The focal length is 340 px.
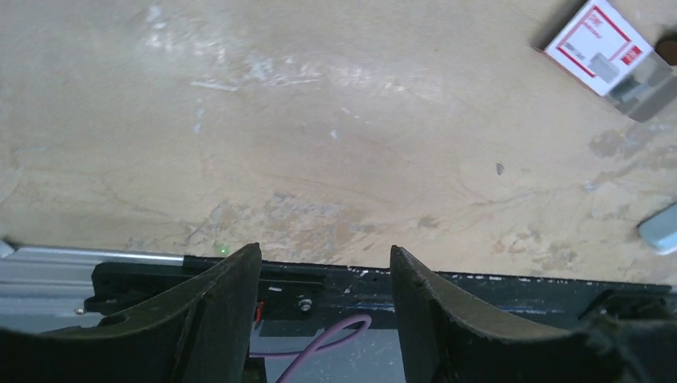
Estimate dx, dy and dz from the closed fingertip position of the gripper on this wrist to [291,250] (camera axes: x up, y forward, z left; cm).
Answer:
(-2.7, 16.6, 4.0)

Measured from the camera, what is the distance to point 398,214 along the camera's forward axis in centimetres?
30.4

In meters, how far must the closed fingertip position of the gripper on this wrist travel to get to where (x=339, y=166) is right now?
0.118

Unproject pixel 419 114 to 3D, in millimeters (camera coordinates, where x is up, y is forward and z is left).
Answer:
(56, 238, -53)

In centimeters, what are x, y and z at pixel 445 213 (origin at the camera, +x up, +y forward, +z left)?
(-1.7, 31.4, -9.3)

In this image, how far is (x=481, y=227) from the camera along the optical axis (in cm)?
33.6

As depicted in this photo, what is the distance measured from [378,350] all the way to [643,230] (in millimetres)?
348

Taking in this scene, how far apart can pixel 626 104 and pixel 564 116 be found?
38 mm

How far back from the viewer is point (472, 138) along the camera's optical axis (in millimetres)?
260

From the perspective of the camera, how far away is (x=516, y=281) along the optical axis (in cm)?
41.5

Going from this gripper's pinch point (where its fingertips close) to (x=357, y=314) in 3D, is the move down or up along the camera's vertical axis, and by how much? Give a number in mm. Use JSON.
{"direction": "down", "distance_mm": 114}

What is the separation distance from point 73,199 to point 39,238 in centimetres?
5.3

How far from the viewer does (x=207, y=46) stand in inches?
7.36

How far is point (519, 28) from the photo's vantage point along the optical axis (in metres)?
0.208

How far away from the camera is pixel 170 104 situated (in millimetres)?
205

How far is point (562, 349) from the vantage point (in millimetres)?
39

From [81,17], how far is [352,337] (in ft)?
1.295

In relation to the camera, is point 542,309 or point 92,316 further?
point 542,309

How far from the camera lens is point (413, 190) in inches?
11.29

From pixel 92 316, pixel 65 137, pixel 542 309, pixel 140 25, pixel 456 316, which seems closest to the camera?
pixel 456 316

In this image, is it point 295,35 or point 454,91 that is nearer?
point 295,35

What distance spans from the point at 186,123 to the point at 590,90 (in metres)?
0.282

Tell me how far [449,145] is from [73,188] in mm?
269

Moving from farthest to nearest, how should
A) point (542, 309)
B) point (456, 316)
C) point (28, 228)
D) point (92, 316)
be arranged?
point (542, 309) > point (92, 316) > point (28, 228) > point (456, 316)

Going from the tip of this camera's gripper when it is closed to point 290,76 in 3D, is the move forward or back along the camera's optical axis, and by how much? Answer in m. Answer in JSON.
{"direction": "forward", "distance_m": 0.058}

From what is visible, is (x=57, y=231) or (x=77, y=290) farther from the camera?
(x=77, y=290)

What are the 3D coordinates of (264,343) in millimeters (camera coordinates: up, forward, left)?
(-177, 406, 94)
